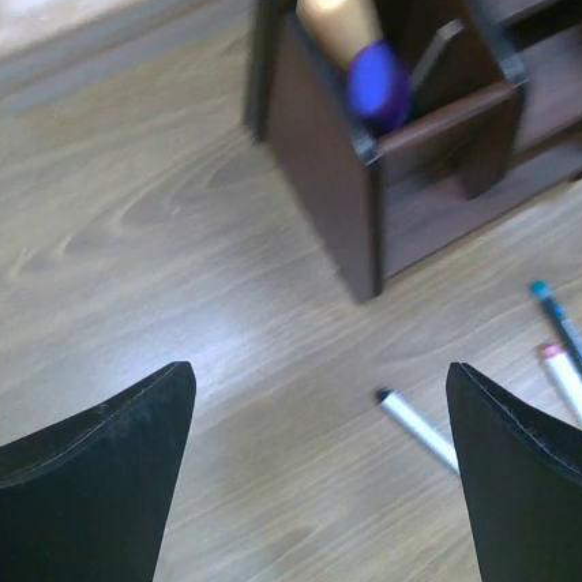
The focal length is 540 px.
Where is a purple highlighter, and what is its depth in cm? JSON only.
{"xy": [379, 83], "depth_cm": 20.2}
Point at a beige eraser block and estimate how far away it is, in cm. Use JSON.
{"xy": [335, 8], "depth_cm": 19.3}
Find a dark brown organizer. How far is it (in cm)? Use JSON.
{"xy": [367, 188], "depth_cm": 22.0}
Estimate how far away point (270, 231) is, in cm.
33.3
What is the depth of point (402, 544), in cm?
32.0
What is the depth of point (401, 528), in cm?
32.1
